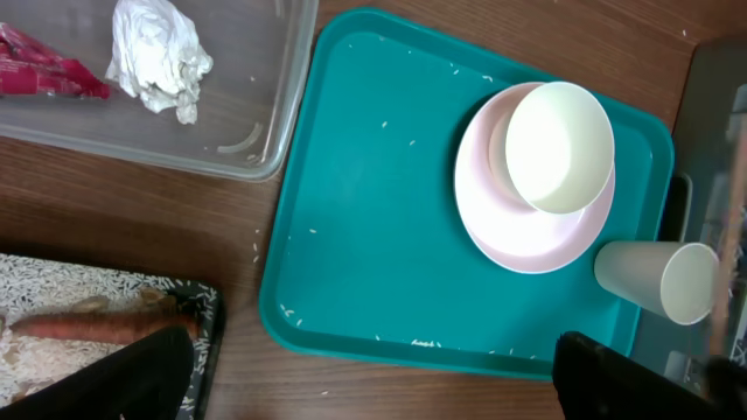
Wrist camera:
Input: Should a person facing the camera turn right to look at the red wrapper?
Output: yes
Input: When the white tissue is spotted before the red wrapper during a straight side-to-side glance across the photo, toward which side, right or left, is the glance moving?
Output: left
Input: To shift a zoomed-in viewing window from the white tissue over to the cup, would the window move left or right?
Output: right
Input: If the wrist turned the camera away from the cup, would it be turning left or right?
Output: left
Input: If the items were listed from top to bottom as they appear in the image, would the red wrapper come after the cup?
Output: no
